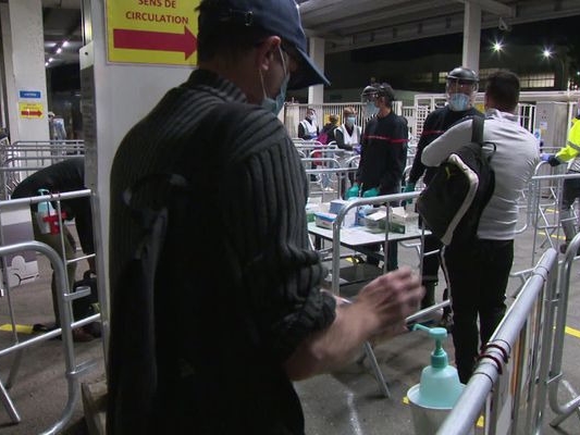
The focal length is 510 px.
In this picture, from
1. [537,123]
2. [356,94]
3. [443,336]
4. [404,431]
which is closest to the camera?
[443,336]

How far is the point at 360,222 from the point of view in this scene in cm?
422

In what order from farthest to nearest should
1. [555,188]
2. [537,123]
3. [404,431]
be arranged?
[537,123] > [555,188] > [404,431]

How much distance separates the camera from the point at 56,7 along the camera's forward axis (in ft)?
50.6

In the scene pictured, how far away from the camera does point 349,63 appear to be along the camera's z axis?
106 ft

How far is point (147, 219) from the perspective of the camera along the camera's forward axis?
0.88 meters

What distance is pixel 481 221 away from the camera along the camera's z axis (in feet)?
9.21

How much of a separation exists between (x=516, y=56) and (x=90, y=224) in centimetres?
3119

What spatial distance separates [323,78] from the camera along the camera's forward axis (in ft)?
4.21

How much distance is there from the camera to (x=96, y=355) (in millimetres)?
3784

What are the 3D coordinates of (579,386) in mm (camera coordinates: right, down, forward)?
(1892, 1106, 3372)

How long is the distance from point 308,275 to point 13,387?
3.25 m

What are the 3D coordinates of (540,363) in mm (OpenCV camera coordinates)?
(1111, 650, 2289)

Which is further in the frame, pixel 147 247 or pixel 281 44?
pixel 281 44

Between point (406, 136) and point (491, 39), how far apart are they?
70.3ft

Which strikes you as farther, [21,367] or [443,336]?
[21,367]

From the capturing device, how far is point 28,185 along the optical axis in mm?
3943

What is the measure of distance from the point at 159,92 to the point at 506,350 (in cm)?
183

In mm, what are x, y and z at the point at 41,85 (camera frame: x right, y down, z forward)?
(-5933, -3161, 12181)

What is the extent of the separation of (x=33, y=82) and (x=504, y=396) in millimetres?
13189

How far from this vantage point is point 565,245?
6.48 metres

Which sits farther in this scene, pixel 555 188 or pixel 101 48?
pixel 555 188

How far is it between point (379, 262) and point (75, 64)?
38146mm
